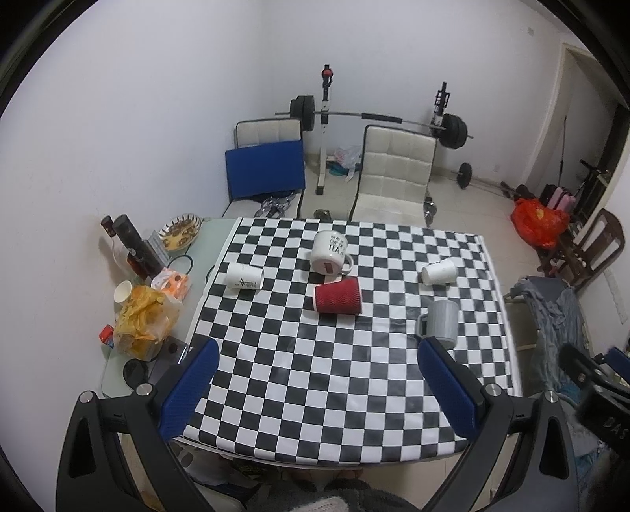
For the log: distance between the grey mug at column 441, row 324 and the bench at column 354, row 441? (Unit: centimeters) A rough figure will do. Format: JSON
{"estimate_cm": 31}
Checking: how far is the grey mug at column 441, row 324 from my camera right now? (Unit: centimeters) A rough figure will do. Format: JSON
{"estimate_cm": 48}
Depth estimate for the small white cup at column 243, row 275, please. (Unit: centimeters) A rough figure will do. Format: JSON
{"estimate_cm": 58}
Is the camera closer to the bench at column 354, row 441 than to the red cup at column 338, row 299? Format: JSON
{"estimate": true}
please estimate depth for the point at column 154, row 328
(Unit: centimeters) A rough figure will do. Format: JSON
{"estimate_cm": 42}
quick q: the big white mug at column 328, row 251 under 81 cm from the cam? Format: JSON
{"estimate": true}
